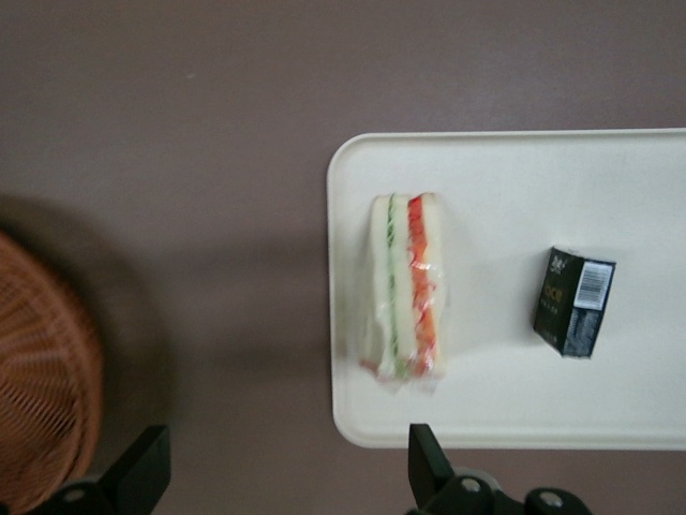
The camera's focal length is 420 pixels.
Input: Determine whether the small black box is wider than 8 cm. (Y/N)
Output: N
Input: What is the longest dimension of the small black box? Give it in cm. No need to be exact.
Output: Approximately 7 cm
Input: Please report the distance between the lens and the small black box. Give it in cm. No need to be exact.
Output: Approximately 29 cm
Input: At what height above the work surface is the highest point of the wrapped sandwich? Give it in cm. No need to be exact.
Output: Approximately 8 cm
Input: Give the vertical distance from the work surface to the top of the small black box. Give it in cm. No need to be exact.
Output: Approximately 5 cm
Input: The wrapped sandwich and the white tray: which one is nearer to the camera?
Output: The wrapped sandwich
